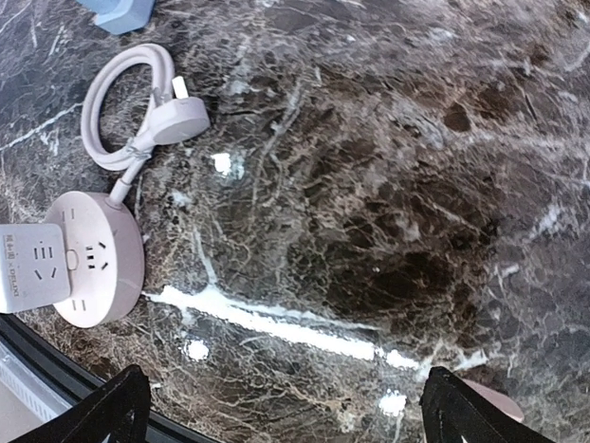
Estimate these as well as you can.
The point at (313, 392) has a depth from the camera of 179mm.
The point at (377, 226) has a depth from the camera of 171mm.
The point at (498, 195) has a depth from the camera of 154mm.
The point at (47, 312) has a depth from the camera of 246mm.
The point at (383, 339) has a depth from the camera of 169mm.
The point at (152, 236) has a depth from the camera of 209mm.
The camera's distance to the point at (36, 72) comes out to 263mm.
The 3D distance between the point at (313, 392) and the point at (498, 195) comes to 156mm.
